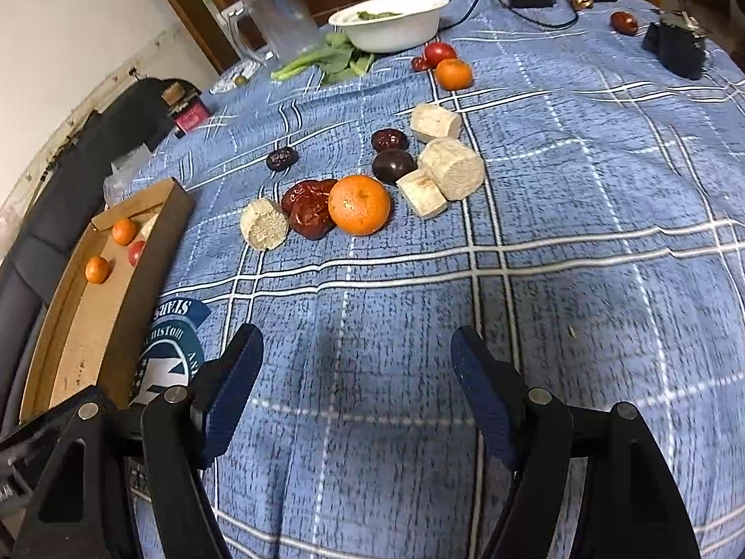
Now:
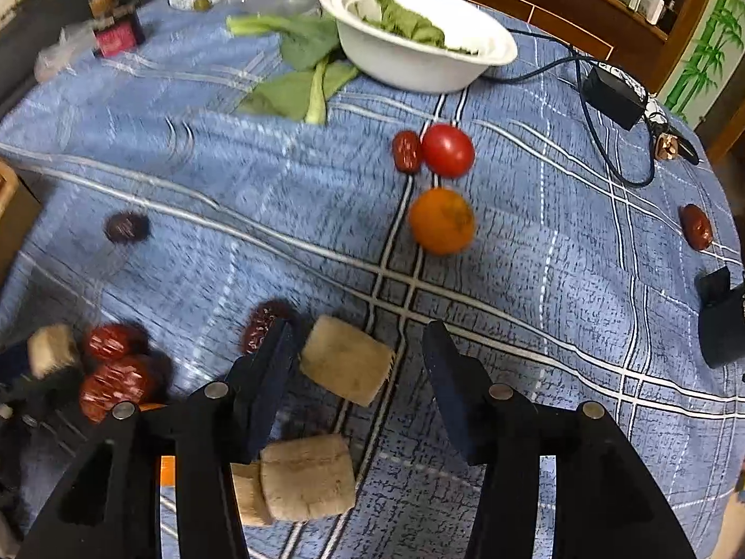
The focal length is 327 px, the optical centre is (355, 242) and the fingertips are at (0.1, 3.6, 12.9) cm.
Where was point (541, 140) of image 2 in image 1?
[490, 33]
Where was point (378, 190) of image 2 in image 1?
[415, 81]
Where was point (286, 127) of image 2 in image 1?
[354, 80]
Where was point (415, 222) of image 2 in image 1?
[442, 81]
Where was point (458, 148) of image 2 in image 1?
[445, 50]
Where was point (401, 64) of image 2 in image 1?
[394, 33]
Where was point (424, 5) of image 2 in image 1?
[386, 6]
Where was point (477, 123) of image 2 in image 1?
[450, 40]
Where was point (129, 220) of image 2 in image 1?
[283, 150]
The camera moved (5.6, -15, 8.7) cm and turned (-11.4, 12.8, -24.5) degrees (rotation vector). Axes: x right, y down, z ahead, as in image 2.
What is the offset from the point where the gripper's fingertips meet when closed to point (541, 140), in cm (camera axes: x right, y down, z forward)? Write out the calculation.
Same point in image 1: (490, 33)
Lens distortion: too large to triangulate
Depth: about 20.5 cm
Right of the camera: about 13.8 cm
Down from the camera: about -7.5 cm
From the fingertips = (right, down, depth) - fingertips = (13.8, -7.5, 20.5) - (0.1, 3.6, 12.9) = (13.7, -11.1, 7.6) cm
Between the fingers? no
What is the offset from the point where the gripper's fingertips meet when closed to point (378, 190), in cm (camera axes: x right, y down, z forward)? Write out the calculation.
Same point in image 1: (415, 81)
Lens distortion: too large to triangulate
Depth: about 17.5 cm
Right of the camera = (x - centre x) * depth / focal length = (378 - 355) * 17.5 / 327 = 1.2 cm
Down from the camera = (y - centre y) * depth / focal length = (190 - 242) * 17.5 / 327 = -2.8 cm
From the fingertips = (right, down, depth) - fingertips = (1.2, -2.8, 17.5) - (0.1, 3.6, 12.9) = (1.1, -6.4, 4.6) cm
Between the fingers? no
